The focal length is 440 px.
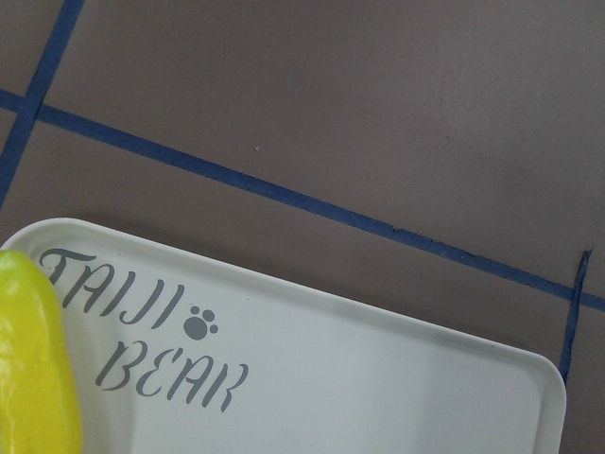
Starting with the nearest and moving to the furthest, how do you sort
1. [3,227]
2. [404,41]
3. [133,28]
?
[3,227], [133,28], [404,41]

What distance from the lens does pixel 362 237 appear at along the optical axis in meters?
0.298

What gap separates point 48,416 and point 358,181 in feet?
0.727

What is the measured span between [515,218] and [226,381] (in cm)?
24.1

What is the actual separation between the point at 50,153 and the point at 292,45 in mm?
164

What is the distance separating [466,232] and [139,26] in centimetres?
25.8

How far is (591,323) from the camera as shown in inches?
13.68

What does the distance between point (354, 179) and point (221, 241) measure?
0.324 feet

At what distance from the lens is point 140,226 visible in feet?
0.846

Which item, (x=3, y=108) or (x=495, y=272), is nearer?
(x=3, y=108)

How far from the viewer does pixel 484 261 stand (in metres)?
0.324

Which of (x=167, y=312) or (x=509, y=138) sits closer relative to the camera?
(x=167, y=312)

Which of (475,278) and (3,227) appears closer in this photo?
(3,227)

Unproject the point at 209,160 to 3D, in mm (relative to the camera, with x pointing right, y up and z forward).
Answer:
(-58, 43, 272)

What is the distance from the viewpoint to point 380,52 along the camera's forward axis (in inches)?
12.30

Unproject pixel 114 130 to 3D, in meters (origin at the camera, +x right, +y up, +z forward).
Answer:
(-0.110, 0.058, 0.258)

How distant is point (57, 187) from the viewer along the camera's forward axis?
0.247m

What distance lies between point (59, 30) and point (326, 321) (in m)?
0.236

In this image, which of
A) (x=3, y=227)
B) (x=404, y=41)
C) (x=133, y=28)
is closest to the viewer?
(x=3, y=227)

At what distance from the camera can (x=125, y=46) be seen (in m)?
0.263

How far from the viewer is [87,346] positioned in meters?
0.244

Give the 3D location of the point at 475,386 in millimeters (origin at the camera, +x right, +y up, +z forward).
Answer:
(122, -111, 311)

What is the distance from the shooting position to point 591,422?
340 millimetres
